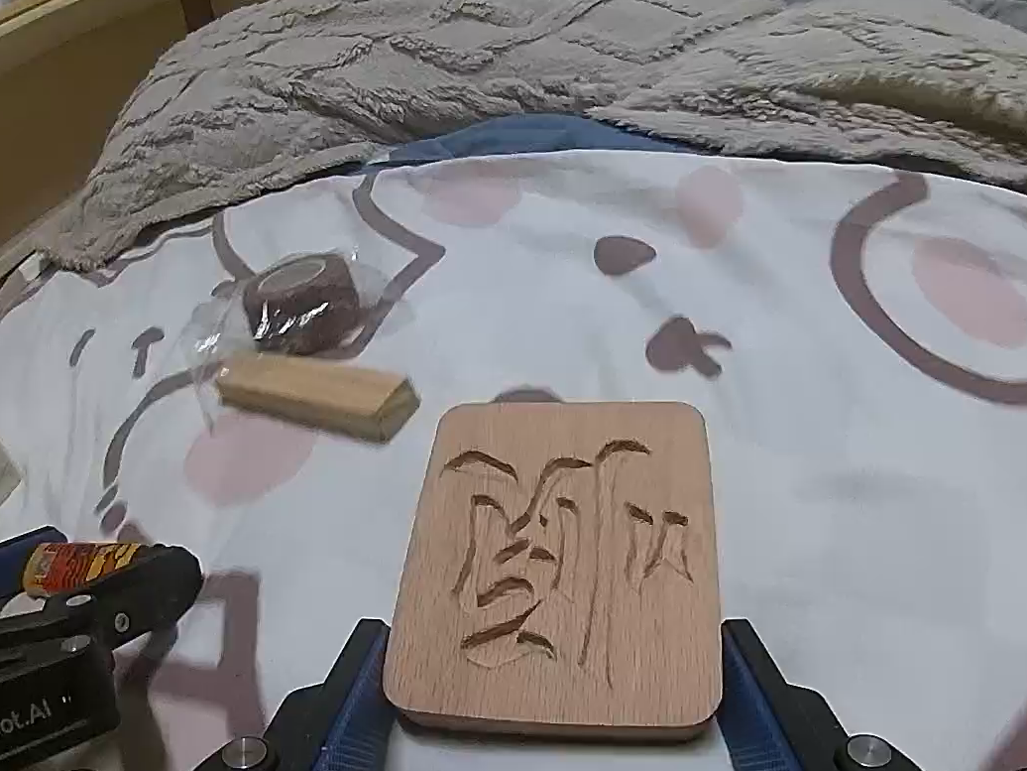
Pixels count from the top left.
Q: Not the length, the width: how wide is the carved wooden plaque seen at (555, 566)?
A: Around 6.2cm, I'd say.
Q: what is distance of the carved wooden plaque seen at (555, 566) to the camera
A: 11.7cm, roughly.
